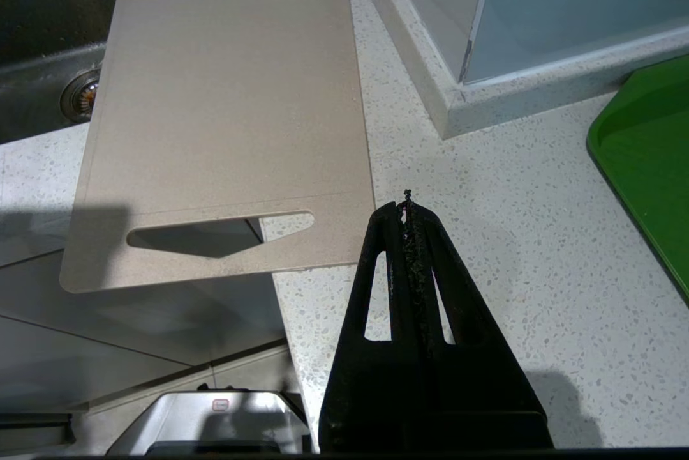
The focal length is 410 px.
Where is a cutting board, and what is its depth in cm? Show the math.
Position in the image: (222, 115)
Edge pixels: (85, 146), (367, 146)
Size in the image = 367 - 85 = 282 px
Real size: about 26.0 cm
Depth = focal length * real size / size in the image = 410 * 26.0 / 282 = 37.8 cm
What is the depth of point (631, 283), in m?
0.32
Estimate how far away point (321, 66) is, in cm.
41.1
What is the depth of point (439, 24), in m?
0.34
